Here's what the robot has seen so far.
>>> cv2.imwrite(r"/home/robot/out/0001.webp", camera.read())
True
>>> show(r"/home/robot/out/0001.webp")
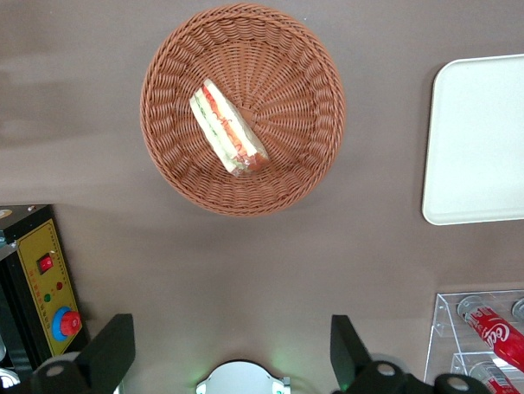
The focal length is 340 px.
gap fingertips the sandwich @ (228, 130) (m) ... 0.324
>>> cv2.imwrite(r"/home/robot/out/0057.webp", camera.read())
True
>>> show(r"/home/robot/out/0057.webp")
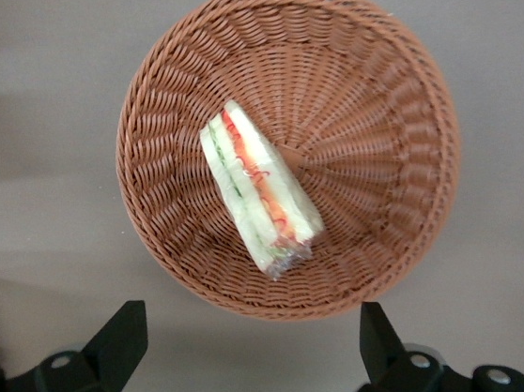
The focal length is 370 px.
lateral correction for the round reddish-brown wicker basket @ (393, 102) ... right
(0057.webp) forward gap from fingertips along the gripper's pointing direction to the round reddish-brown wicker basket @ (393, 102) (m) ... 0.185
